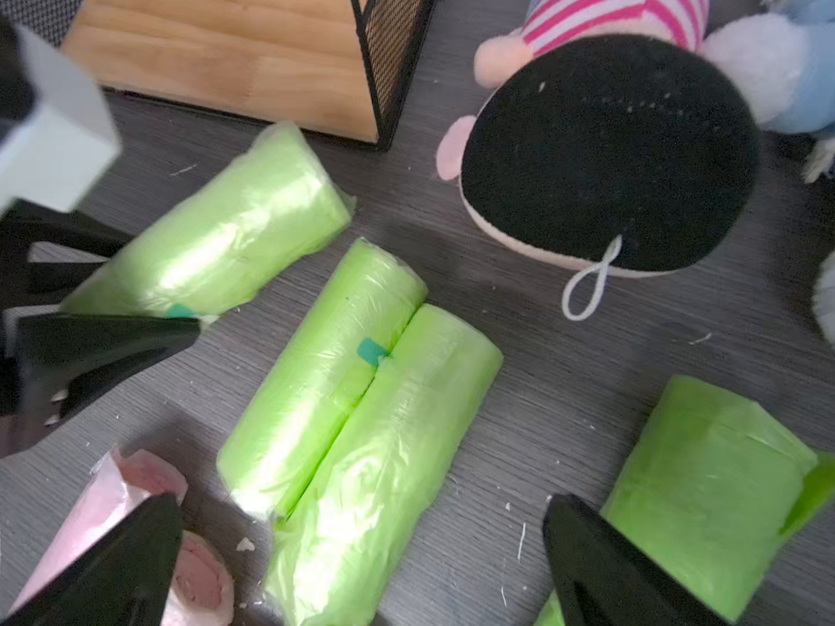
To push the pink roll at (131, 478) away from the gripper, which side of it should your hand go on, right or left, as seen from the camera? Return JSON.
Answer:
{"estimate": "right"}
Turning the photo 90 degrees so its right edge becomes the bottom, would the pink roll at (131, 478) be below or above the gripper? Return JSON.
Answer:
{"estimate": "above"}
